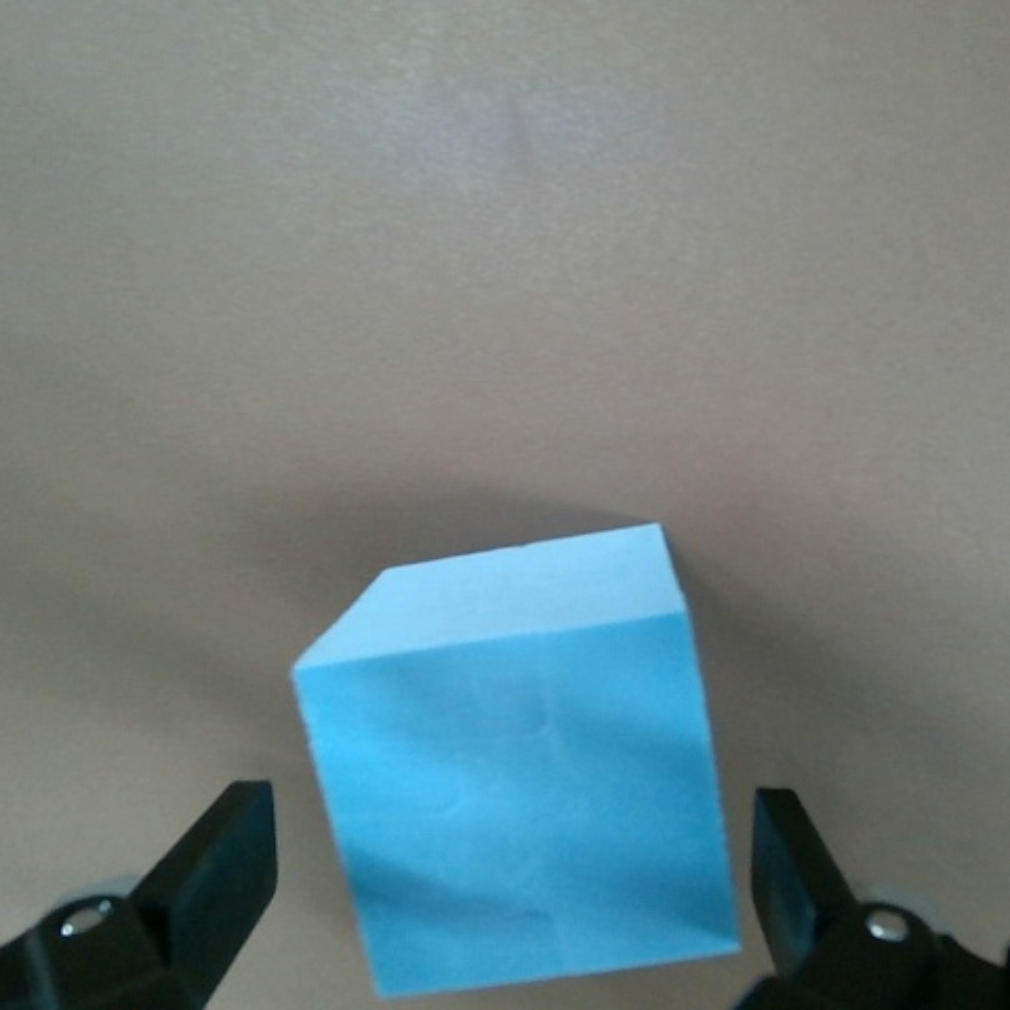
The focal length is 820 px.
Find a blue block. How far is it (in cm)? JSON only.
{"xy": [501, 703], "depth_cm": 12.2}
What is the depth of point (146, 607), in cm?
18.1
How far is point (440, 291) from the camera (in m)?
0.17
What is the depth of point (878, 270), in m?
0.17
